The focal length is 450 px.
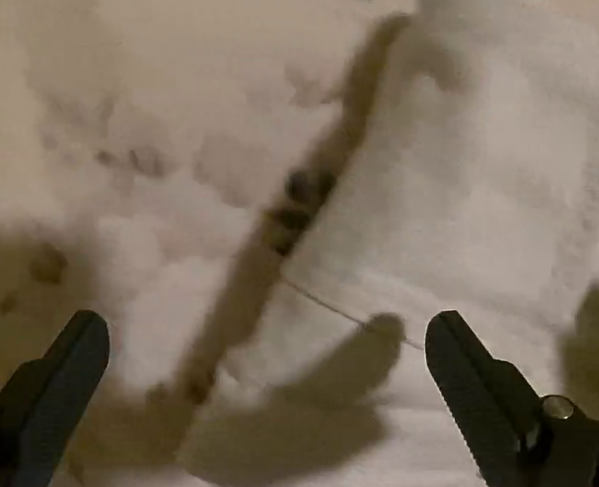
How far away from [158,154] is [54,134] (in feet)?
0.18

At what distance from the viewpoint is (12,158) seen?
0.594 feet

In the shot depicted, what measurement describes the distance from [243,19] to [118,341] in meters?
0.17

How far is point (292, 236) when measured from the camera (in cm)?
19.8

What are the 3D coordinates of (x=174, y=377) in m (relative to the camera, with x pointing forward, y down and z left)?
(0.187, 0.061, 0.054)

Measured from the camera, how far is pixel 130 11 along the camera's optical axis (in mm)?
193

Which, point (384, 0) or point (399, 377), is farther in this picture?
point (384, 0)

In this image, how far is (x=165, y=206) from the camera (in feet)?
0.63

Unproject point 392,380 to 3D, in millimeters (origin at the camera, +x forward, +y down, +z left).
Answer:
(152, 49, -33)

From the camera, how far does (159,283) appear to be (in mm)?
189

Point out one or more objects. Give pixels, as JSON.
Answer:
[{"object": "white pants", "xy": [516, 161]}]

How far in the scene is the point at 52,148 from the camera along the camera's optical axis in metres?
0.18

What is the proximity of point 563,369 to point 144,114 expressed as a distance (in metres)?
0.24

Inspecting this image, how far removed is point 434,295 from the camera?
0.526ft

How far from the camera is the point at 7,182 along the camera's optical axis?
18.0 centimetres

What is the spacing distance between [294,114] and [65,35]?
5.04 inches
